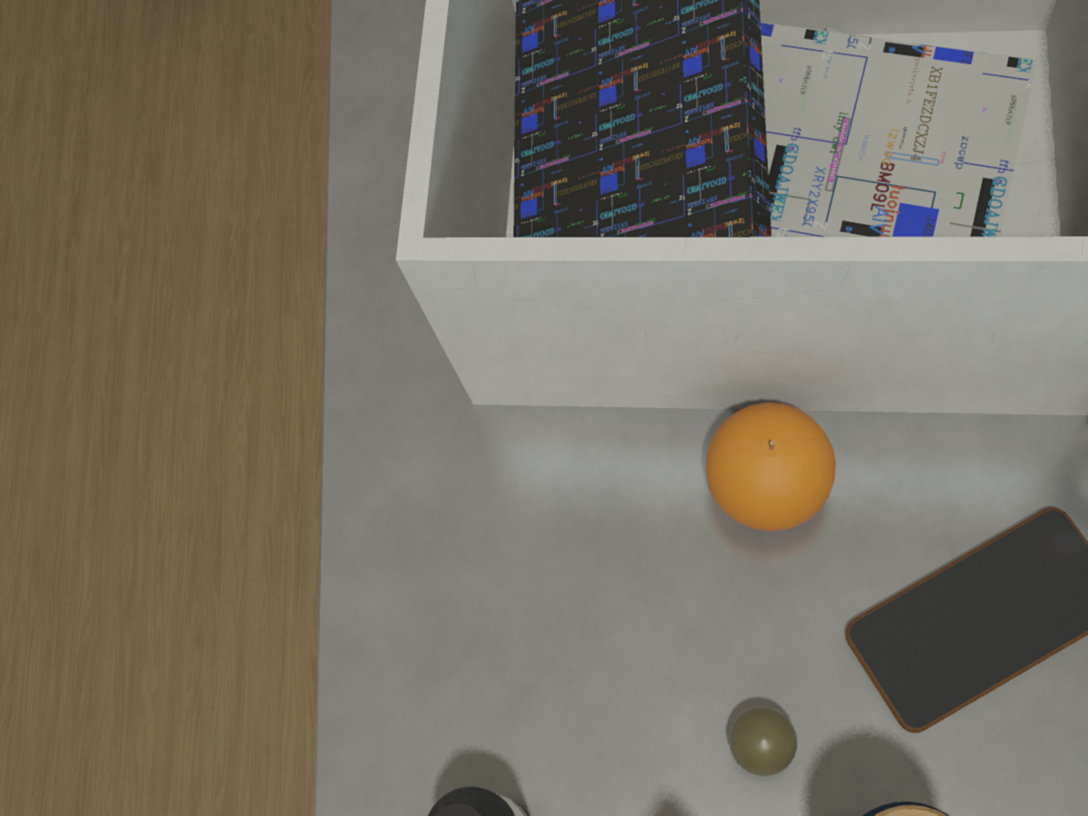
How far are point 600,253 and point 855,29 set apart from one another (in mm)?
382

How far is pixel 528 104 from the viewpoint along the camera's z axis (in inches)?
32.81

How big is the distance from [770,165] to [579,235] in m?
0.124

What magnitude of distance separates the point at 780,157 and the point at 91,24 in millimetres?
1557

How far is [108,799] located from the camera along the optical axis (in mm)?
1619

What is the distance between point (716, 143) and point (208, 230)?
1278 mm

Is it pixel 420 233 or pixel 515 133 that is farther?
pixel 515 133

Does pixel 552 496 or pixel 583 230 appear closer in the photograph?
pixel 583 230

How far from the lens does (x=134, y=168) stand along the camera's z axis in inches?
76.02

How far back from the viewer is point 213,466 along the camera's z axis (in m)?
1.751

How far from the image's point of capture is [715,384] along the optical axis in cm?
83.0

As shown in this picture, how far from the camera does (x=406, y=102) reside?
98.7cm

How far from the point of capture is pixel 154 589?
1.703 metres

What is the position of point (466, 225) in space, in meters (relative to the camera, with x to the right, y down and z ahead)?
(-0.047, -0.111, 0.801)

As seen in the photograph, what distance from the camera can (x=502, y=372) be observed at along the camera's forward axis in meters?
0.835

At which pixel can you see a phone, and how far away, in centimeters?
[976, 621], 79.5 centimeters

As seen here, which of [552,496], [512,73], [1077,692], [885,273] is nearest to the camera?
[885,273]

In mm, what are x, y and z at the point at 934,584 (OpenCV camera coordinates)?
(238, 107, 806)
